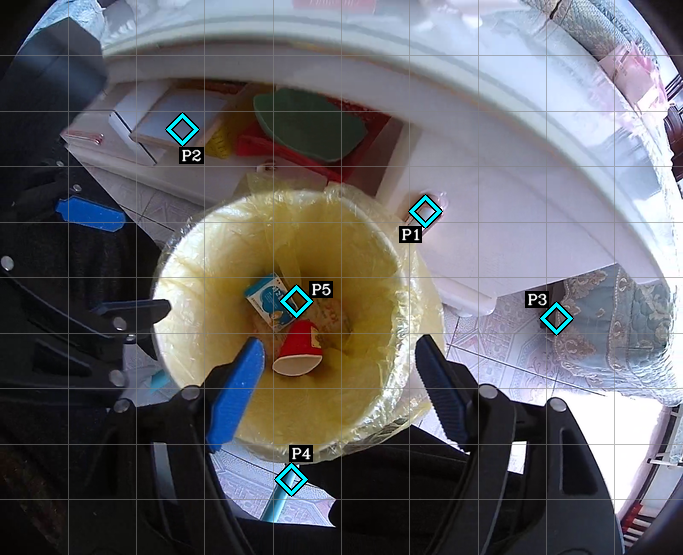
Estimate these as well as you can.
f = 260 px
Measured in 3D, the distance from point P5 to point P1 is 0.279 meters.
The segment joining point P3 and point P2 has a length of 0.815 meters.
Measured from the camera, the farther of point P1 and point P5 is point P5.
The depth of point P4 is 0.338 meters.
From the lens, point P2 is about 0.334 meters away.
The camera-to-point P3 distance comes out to 0.420 meters.
